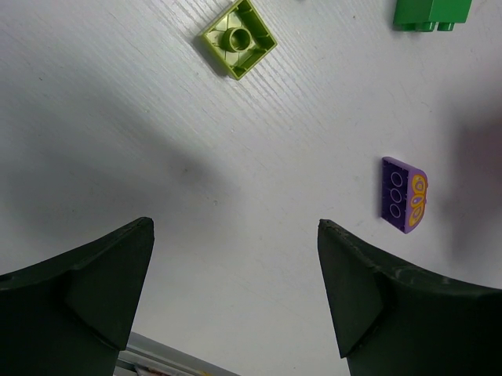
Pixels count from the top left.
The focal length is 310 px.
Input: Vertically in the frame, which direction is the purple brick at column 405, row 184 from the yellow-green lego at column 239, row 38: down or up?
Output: down
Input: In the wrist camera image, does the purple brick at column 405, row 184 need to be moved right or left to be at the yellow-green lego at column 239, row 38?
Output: left
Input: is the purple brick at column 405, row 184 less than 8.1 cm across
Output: Yes.
